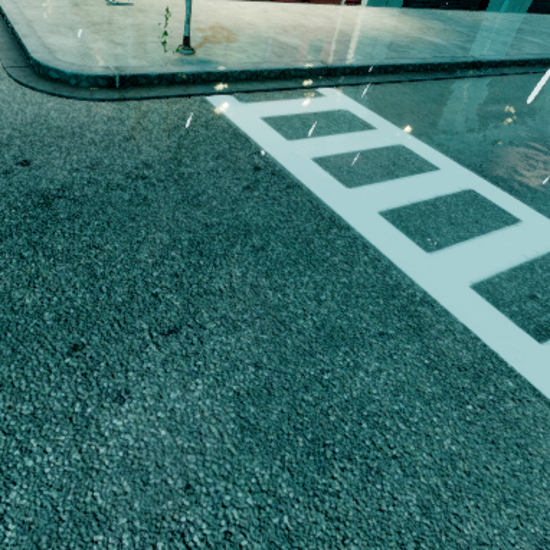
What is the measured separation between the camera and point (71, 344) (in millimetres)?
3463

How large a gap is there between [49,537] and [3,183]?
3.70m

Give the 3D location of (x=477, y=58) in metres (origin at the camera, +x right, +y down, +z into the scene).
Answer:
(5.16, -5.59, 11.74)

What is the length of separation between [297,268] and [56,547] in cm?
295

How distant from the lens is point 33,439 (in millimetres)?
2902

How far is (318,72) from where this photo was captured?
357 inches

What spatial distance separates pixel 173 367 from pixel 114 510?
103cm

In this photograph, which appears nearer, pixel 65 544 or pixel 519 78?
pixel 65 544

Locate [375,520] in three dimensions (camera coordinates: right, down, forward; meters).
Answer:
(0.60, 1.49, 2.98)

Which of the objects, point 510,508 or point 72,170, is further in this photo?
point 72,170

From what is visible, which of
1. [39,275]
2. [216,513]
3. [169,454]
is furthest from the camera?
[39,275]

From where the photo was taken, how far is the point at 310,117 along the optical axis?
25.1ft

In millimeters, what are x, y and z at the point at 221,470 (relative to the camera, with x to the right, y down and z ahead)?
(-354, 1227, 3011)

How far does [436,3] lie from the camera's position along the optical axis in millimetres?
17466

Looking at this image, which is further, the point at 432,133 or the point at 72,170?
the point at 432,133

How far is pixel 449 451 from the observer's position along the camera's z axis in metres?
3.44

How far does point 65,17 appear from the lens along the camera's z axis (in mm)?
8687

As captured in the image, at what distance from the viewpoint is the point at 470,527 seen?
307cm

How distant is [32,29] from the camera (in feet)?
25.5

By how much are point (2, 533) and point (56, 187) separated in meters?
3.47

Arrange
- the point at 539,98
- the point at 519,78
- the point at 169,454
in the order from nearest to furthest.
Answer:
1. the point at 169,454
2. the point at 539,98
3. the point at 519,78

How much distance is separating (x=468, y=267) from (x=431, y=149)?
3064mm

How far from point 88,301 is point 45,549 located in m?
1.82
